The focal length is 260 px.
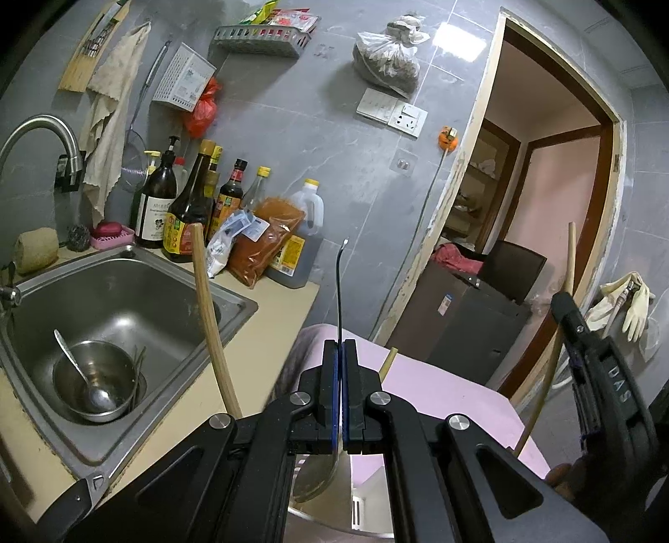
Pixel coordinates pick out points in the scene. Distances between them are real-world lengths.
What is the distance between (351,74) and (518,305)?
1.239m

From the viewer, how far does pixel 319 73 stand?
52.0 cm

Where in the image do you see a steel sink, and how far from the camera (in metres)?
[180, 293], 0.433 metres

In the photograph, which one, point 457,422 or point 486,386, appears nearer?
point 457,422

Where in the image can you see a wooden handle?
(209, 318)

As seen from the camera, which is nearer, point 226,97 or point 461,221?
point 226,97

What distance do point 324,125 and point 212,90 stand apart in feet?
1.093

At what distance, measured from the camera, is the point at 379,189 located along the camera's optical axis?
1.999 ft

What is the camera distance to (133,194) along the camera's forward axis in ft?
1.481

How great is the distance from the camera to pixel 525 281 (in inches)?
42.61

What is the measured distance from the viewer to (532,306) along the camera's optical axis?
105.4cm

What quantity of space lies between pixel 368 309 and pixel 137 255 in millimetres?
604

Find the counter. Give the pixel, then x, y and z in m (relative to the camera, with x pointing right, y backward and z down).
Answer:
(268, 330), at (-0.112, -0.408, 0.080)

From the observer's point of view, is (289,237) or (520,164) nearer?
(289,237)

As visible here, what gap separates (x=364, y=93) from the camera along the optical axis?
20.81 inches

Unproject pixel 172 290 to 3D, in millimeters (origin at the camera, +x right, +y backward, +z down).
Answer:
(-322, -433, 17)

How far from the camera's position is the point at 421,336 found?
126.9cm

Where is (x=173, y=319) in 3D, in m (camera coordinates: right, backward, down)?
(-0.330, -0.443, 0.077)

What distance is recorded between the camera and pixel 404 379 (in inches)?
16.11

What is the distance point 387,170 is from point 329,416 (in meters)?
0.625

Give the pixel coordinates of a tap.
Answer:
(68, 136)

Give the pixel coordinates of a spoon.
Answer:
(82, 372)

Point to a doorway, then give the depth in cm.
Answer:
[540, 201], 122.2 cm
